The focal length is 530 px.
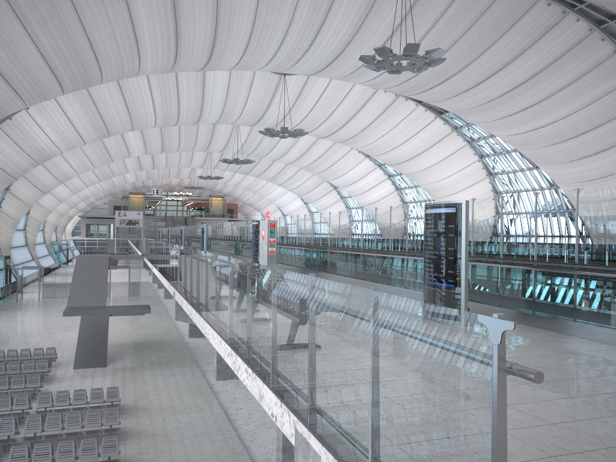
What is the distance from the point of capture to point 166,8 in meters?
25.2

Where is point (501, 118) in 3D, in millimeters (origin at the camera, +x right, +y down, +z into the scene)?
(13654, -7963, 37662)

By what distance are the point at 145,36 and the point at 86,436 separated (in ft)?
62.2

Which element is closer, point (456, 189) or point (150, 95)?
point (150, 95)

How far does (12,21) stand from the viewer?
74.3 ft

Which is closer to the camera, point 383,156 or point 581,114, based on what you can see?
point 581,114

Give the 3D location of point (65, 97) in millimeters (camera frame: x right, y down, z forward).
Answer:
(-17820, -9782, 39164)

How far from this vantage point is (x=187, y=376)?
2354cm

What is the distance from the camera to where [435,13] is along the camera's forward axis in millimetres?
28660

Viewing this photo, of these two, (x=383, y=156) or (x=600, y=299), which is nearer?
(x=600, y=299)

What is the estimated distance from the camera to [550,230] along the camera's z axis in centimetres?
985

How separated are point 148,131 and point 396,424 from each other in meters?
61.1

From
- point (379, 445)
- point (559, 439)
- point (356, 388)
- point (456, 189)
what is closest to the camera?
point (379, 445)

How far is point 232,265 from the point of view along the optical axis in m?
6.26

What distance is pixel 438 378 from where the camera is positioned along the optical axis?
2190 mm

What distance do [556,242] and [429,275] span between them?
9.37 feet

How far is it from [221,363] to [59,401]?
683 cm

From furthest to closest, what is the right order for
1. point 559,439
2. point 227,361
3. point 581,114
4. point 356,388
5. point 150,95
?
point 150,95, point 581,114, point 227,361, point 559,439, point 356,388

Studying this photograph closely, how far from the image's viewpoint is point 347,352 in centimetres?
307

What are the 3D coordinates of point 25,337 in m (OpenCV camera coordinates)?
(-16.81, 6.32, 31.74)

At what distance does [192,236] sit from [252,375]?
55.6m

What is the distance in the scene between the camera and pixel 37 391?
19.7m

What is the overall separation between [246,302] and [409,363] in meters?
3.33
